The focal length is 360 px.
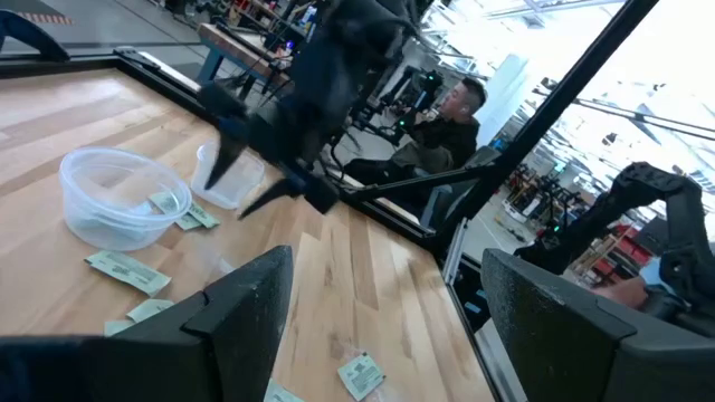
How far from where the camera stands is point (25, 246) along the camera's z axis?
0.279 m

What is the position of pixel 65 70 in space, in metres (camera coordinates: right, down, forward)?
(-0.429, -0.195, 0.520)

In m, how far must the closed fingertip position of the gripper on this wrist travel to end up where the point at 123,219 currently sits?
0.275

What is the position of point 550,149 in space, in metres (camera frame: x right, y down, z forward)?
(1.983, -0.587, 3.757)

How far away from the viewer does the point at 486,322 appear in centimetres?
88.4

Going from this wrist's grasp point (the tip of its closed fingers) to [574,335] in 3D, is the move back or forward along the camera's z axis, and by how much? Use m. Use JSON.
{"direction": "back", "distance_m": 0.039}

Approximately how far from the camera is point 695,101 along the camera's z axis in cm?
311.4

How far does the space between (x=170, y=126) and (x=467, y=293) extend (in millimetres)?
718

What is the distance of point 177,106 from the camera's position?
2.148 ft

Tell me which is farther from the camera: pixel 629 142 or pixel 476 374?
pixel 629 142

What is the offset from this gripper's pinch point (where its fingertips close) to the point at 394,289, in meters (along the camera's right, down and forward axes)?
(0.045, 0.116, 0.468)

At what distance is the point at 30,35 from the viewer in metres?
0.474

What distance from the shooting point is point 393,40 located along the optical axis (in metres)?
0.370

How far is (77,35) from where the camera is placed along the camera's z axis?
8.086ft

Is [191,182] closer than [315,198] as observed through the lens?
No

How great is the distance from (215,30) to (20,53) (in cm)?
123.1

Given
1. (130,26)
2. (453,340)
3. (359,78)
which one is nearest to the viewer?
(359,78)

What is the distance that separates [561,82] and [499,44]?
366.6 centimetres

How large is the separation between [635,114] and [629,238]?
127.8 centimetres

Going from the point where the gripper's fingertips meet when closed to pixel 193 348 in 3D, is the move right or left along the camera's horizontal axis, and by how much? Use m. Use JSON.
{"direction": "left", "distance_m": 0.037}

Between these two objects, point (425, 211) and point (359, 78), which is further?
point (425, 211)

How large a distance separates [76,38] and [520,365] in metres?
3.253

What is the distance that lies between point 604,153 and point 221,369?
14.260ft

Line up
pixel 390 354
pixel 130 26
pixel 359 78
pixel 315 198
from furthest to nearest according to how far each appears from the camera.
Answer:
1. pixel 130 26
2. pixel 390 354
3. pixel 315 198
4. pixel 359 78

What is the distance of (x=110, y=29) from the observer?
290.2 centimetres

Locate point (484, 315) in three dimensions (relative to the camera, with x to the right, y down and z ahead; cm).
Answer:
(30.4, 27.0, 88.4)

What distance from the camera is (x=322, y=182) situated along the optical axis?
38.6 centimetres
